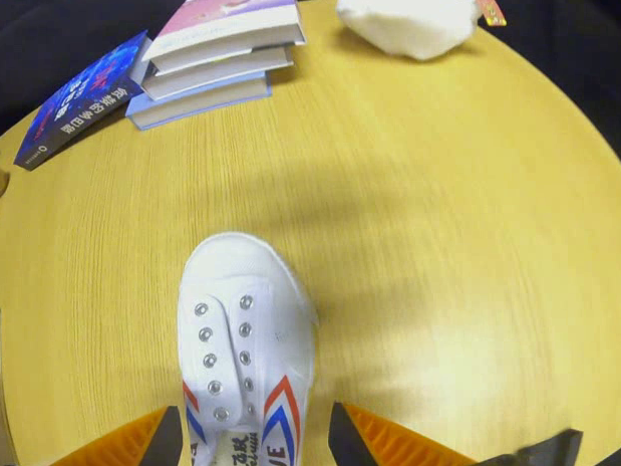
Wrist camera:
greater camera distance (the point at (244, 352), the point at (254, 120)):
The point at (254, 120).
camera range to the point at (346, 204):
0.256 m.
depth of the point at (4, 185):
0.379 m.
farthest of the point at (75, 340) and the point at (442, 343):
The point at (75, 340).
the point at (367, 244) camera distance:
0.240 m.
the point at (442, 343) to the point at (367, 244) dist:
0.097 m.
